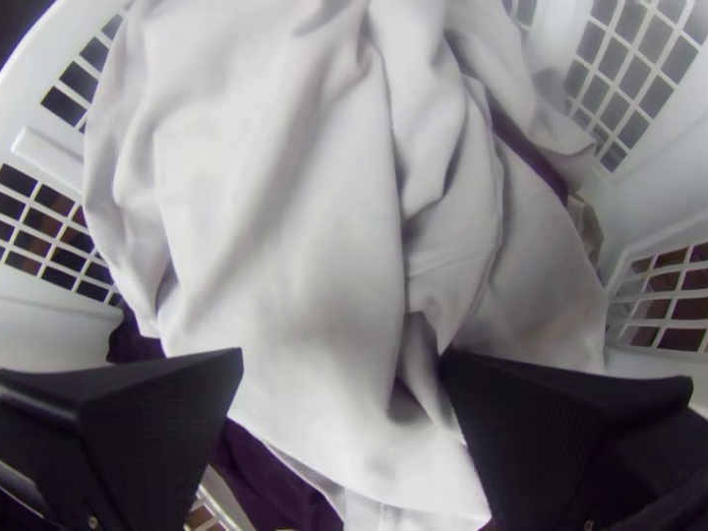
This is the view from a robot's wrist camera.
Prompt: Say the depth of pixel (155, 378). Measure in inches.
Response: 2.3in

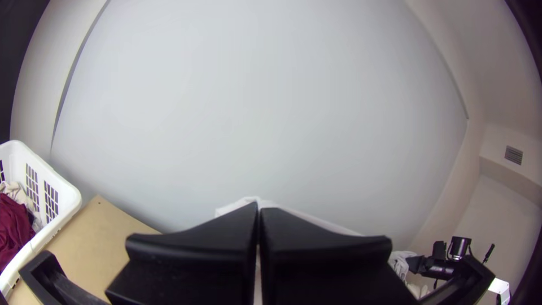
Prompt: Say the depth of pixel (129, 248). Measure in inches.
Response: 1.5in

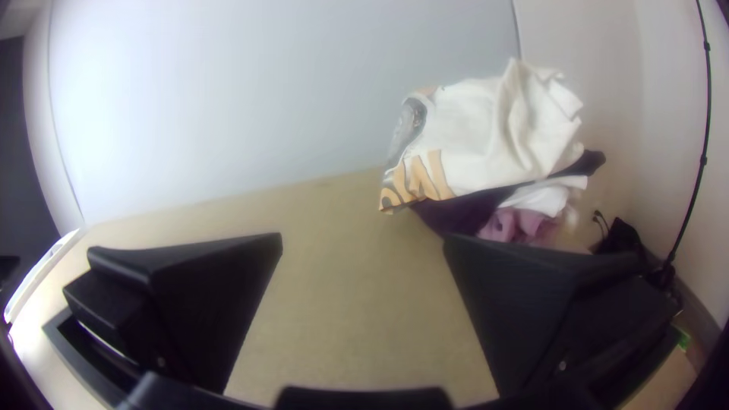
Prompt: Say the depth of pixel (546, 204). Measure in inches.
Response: 9.5in

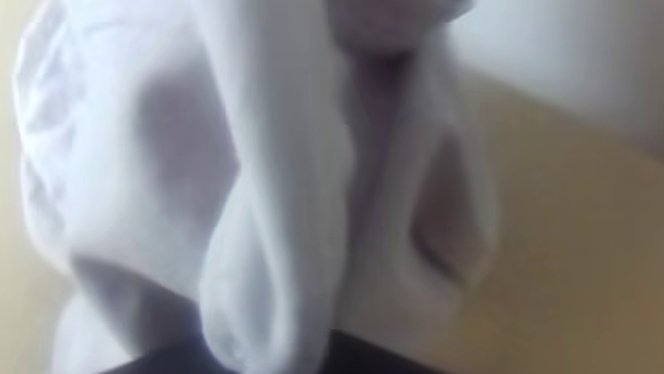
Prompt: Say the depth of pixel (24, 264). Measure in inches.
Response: 8.6in

